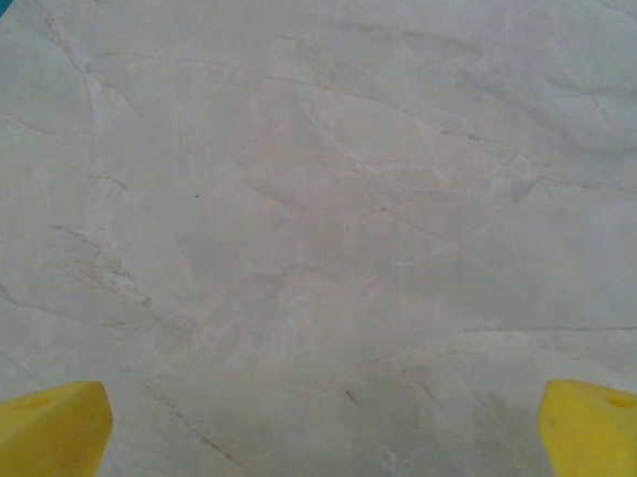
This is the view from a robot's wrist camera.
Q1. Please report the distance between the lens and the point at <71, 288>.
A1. ~0.158 m

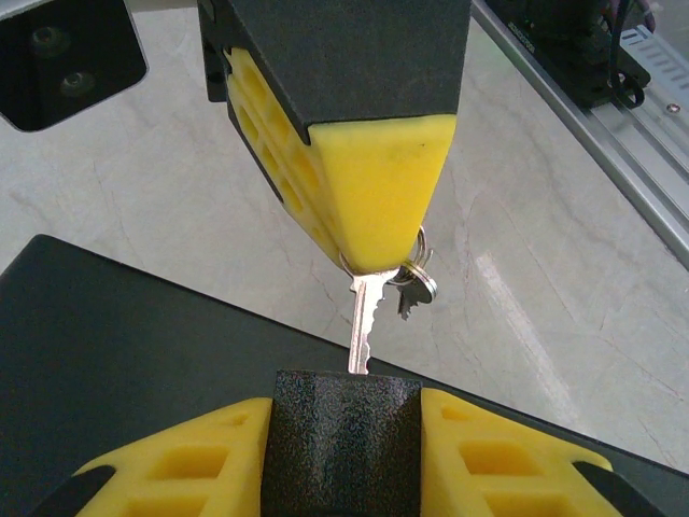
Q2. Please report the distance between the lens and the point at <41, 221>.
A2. ~0.338 m

